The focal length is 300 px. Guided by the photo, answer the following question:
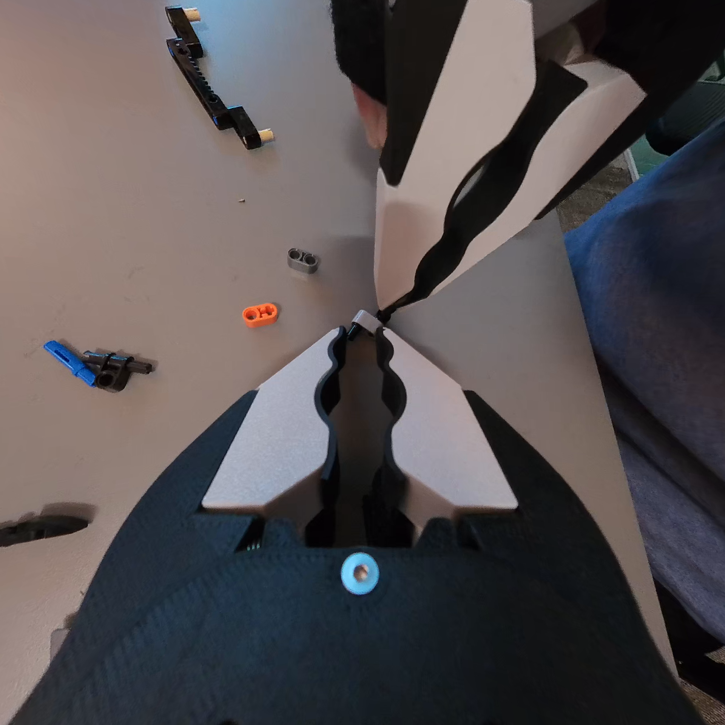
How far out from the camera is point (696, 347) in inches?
5.75

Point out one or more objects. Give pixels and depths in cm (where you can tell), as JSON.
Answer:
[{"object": "orange two-hole beam", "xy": [260, 315], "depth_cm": 14.1}, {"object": "grey table", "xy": [118, 235], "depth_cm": 14.0}, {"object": "black pin", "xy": [351, 331]}, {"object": "black connector", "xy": [101, 362], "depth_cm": 12.1}, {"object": "grey two-hole beam", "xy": [303, 259], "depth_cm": 15.2}]

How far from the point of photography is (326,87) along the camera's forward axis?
191 mm

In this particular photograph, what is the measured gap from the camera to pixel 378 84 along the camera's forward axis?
0.271 feet

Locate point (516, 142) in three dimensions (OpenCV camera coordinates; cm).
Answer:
(4.7, -6.7, 9.2)

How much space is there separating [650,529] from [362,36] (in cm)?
27.4

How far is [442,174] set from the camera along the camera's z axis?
87mm

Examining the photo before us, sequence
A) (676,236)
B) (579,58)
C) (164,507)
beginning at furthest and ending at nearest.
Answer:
(676,236)
(579,58)
(164,507)

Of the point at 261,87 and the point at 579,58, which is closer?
the point at 579,58

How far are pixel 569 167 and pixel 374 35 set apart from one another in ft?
0.23

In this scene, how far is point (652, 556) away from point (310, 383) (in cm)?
24.9

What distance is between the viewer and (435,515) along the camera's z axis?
6.5cm

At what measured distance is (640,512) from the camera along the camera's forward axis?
7.19 inches

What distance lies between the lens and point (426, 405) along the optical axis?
8.9 cm

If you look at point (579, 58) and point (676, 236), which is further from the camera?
point (676, 236)

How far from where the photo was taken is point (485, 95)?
0.240ft

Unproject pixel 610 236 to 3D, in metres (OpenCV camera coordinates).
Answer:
(0.152, -0.077, 0.187)

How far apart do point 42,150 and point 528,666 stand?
0.791 feet
